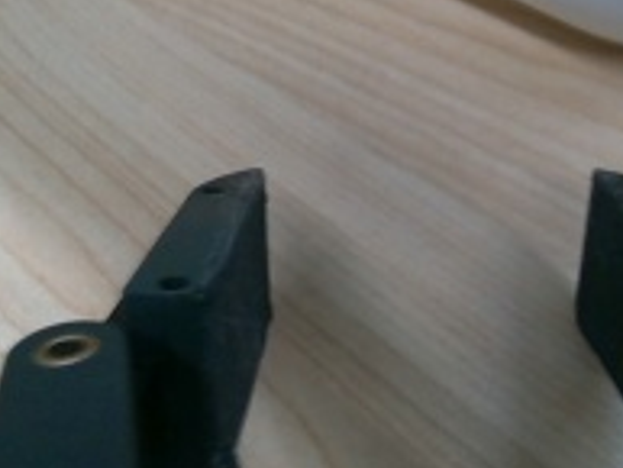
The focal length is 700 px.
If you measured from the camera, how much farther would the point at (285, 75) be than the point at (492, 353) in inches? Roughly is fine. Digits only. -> 1
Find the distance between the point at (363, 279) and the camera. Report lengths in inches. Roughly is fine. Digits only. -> 4
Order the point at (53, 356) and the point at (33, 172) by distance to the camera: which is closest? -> point at (53, 356)
